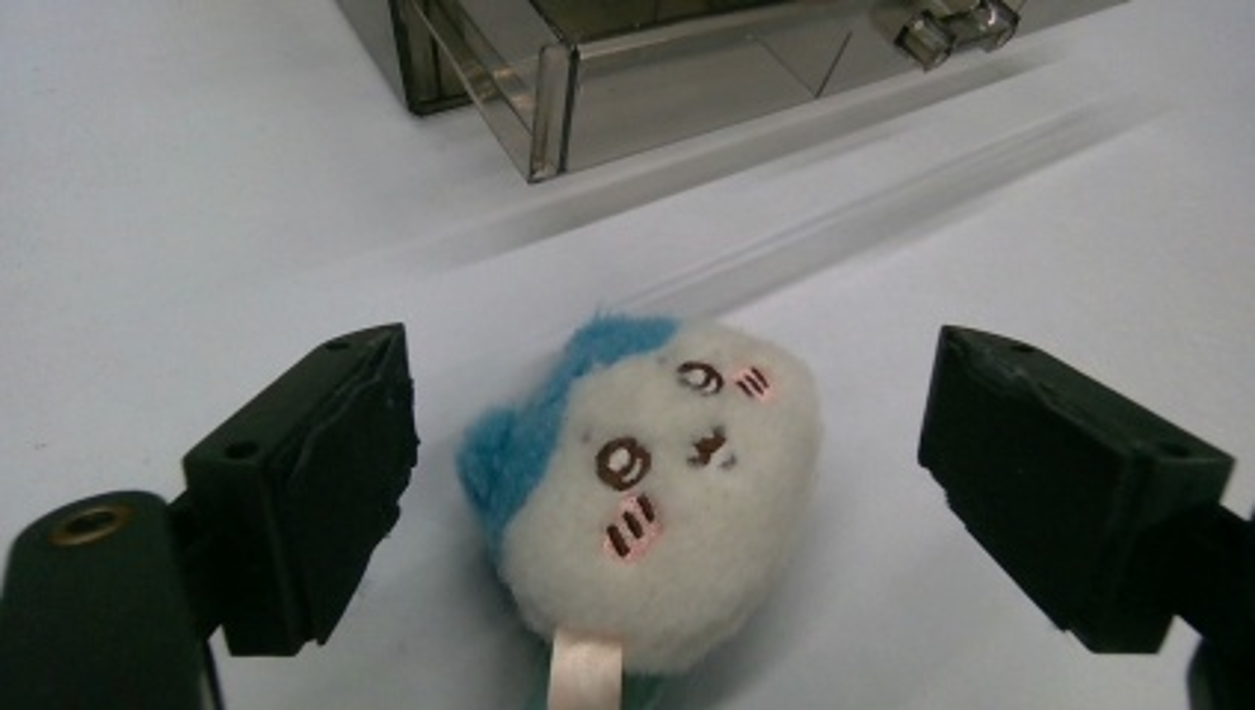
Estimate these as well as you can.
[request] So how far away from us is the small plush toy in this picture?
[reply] 9.5 centimetres
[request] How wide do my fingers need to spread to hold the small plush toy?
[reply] 6.1 centimetres
